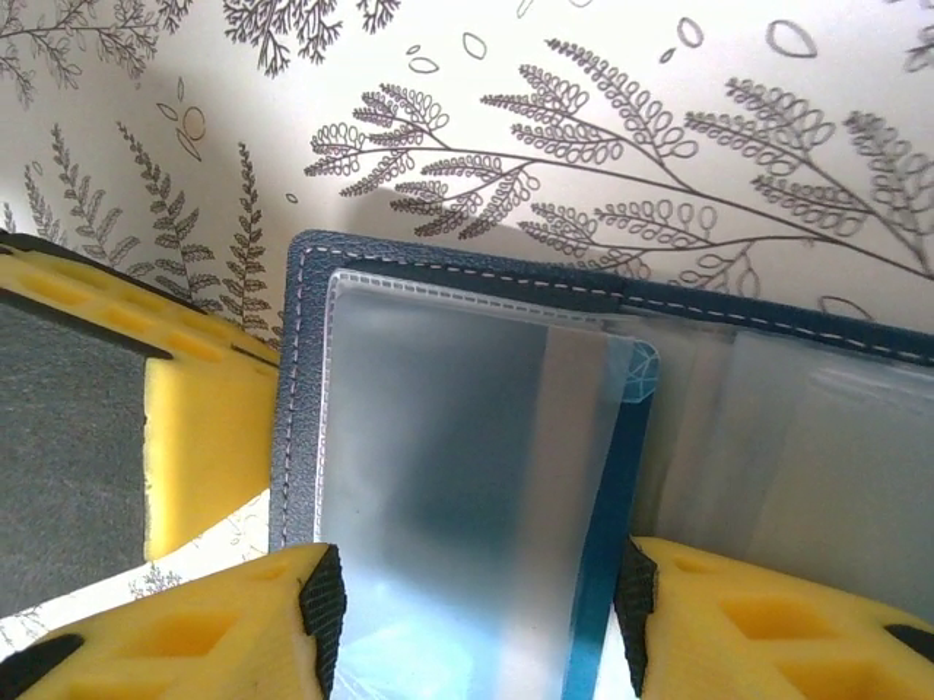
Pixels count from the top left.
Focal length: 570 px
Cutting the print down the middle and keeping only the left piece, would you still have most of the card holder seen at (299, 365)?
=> yes
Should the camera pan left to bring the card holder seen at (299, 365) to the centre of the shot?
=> yes
